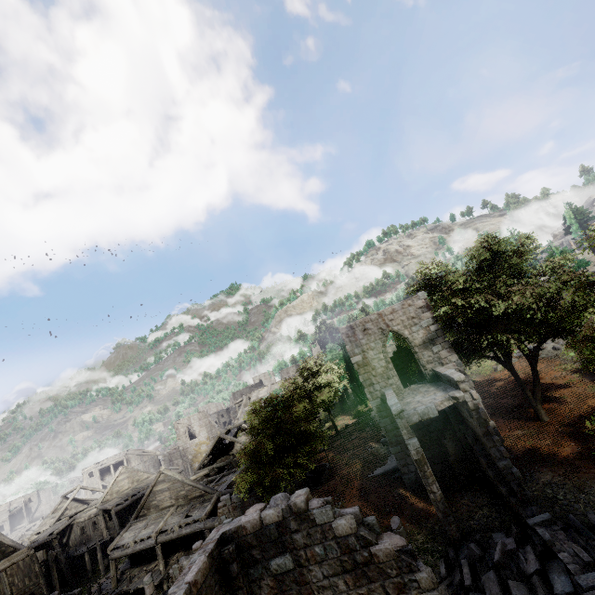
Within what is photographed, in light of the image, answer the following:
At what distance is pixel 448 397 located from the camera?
13680 mm

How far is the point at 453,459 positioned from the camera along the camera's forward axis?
16.5 meters

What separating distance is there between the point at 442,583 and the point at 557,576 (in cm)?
394

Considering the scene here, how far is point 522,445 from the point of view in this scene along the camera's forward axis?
17.1m

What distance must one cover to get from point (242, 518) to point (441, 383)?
12670 mm

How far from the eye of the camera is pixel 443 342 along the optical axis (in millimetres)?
18484

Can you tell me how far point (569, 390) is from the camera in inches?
776

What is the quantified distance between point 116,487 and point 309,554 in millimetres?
41777

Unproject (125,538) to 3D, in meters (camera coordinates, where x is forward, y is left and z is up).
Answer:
(23.48, 13.61, -19.04)

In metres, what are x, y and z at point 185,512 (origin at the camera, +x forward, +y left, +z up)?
(22.94, 8.64, -16.59)

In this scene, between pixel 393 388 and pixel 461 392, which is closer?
pixel 461 392

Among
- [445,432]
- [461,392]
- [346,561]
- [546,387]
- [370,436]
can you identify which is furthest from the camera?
[370,436]

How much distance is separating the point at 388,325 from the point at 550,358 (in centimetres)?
1687

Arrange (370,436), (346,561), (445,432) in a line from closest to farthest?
1. (346,561)
2. (445,432)
3. (370,436)

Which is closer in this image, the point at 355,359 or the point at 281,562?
the point at 281,562

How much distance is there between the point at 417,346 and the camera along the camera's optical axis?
1883cm

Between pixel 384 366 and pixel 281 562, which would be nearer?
pixel 281 562

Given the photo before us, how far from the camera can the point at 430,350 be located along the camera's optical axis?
18.6 m

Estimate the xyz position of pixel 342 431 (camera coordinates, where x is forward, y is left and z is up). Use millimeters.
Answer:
(30750, -4661, -13886)

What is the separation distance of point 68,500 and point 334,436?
129ft

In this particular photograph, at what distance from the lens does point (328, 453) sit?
27078 mm

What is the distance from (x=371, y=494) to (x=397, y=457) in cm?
286

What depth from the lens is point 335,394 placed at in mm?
27984
